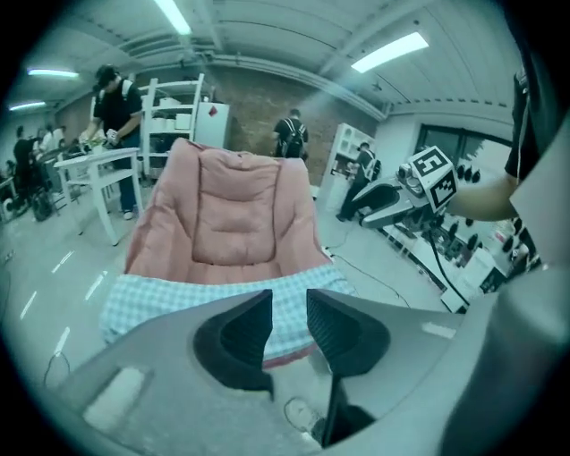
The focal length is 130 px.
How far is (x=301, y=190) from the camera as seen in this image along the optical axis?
583 mm

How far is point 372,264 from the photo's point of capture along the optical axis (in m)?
1.511

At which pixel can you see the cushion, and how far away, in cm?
(235,213), 58.2 cm

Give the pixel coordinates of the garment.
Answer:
[149, 299]

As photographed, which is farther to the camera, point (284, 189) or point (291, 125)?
point (291, 125)

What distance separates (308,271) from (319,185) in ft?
10.495

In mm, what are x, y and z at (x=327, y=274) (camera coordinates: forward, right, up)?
(372, 124, -134)

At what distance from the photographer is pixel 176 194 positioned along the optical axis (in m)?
0.398

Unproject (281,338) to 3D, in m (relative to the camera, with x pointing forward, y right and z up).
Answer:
(0.234, -0.008, -0.227)

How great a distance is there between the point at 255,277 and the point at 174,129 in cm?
278.0

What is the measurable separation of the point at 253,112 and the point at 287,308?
3.224 m

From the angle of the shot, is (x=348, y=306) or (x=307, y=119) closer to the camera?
(x=348, y=306)

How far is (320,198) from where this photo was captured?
10.436 feet

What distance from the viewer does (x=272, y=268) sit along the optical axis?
1.793ft

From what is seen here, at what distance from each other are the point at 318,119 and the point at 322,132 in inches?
12.40

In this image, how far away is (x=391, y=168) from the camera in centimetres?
230.0

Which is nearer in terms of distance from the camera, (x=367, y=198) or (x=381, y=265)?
(x=367, y=198)

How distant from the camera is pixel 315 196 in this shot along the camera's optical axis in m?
3.396

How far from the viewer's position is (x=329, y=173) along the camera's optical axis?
9.375 feet
